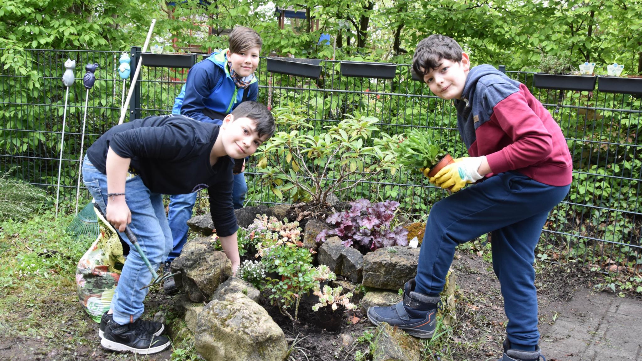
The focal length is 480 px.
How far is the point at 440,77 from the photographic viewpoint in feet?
7.29

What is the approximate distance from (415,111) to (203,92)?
2.36 metres

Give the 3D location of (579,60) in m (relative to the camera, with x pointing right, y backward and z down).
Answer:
(2.86, -5.29, -1.33)

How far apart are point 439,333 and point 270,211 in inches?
65.4

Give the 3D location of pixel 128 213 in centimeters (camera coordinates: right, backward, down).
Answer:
(-93, -231, 16)

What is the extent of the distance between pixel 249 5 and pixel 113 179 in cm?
442

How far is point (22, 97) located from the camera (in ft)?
16.9

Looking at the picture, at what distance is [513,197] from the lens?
2.15m

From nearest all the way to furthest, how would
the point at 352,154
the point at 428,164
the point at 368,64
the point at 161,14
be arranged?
the point at 428,164 → the point at 352,154 → the point at 368,64 → the point at 161,14

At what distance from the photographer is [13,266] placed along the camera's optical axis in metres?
3.45

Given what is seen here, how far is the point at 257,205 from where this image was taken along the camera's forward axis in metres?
4.21

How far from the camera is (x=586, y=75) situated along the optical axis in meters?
3.83

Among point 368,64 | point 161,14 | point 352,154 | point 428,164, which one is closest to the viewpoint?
point 428,164

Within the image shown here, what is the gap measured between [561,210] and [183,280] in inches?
138

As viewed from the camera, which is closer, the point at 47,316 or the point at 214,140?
the point at 214,140

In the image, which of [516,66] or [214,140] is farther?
[516,66]

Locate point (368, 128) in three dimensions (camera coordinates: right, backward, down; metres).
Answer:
(0.36, -3.64, -0.40)

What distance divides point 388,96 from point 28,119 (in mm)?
3792

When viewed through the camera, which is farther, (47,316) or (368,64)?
(368,64)

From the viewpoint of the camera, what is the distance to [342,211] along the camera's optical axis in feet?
12.2

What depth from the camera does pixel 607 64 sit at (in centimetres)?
541

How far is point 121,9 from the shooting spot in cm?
560

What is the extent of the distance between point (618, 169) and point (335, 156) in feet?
8.01
